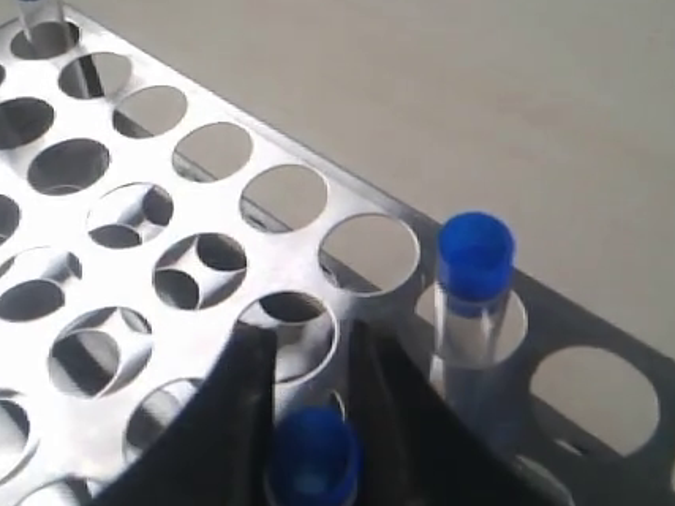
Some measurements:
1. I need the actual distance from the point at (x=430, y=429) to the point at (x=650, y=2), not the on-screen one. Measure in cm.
34.2 cm.
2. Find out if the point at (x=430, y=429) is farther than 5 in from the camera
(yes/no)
No.
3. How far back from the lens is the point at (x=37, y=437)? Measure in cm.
14.6 cm.
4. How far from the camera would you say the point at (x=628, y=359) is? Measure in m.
0.144 m.
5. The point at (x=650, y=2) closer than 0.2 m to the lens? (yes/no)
No.
